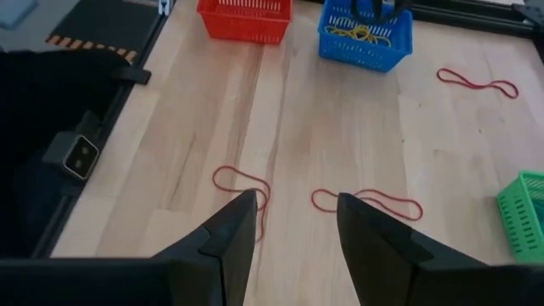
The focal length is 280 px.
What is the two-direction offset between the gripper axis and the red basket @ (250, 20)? Left 4.9 cm and up 10.2 cm
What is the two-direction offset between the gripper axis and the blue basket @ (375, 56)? Right 15.4 cm and up 4.8 cm
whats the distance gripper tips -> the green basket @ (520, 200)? 37.5 cm
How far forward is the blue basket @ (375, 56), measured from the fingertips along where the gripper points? 38.1 cm
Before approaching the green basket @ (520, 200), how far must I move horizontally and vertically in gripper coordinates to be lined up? Right 29.4 cm and down 11.5 cm
